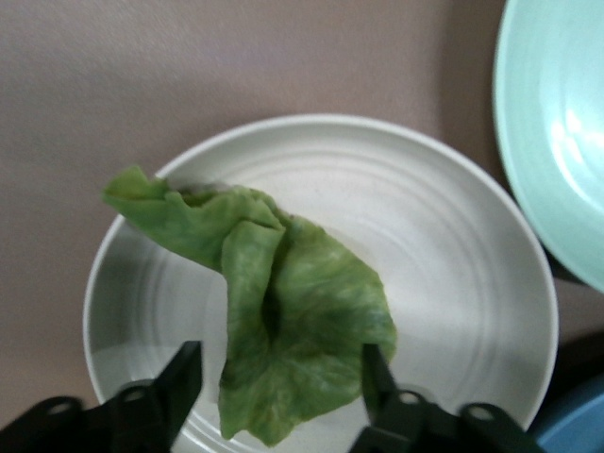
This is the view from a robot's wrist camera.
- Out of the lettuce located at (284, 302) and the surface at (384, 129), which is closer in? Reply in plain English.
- In the depth comparison of the lettuce located at (284, 302) and the surface at (384, 129), the closer one is the surface at (384, 129).
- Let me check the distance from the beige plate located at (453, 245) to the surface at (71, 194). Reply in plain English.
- Measured in 3D, the distance from the beige plate located at (453, 245) to the surface at (71, 194) is 6.5 inches.
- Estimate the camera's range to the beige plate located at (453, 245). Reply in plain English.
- The beige plate located at (453, 245) lies at roughly 5.9 inches from the camera.
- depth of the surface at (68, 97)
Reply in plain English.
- The surface at (68, 97) appears at a camera distance of 5.9 inches.
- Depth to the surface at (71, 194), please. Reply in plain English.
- Relative to the camera, the surface at (71, 194) sits at a depth of 6.3 inches.
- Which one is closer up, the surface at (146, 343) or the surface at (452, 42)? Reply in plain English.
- Looking at the surface at (146, 343) and the surface at (452, 42), what sits nearer the lens is the surface at (452, 42).
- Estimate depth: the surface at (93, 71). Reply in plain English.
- From the look of it, the surface at (93, 71) is 5.8 inches from the camera.
